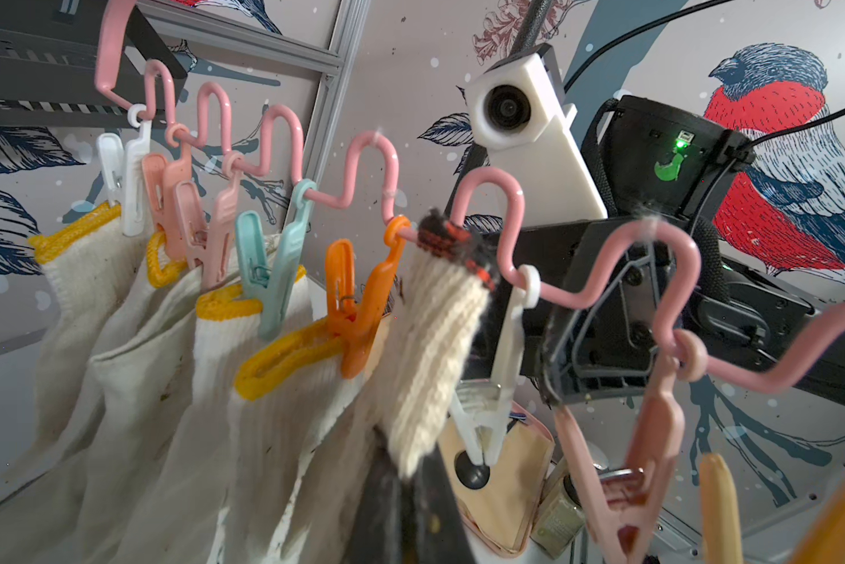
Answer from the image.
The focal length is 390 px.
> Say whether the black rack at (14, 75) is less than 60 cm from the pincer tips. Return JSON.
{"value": true}
